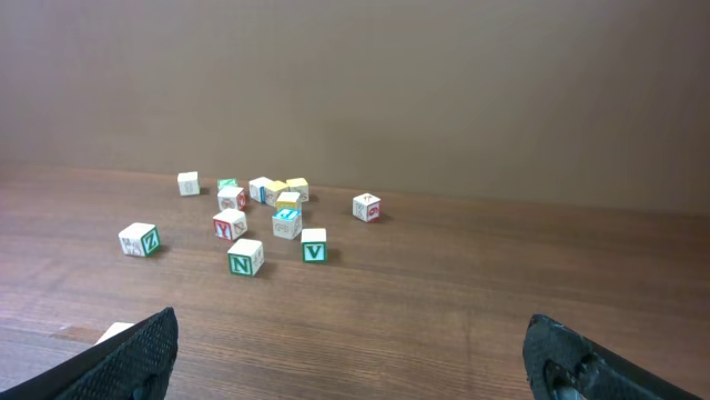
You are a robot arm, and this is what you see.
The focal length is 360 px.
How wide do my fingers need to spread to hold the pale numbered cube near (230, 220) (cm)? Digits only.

4.1

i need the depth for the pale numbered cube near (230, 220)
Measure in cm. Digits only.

47.5

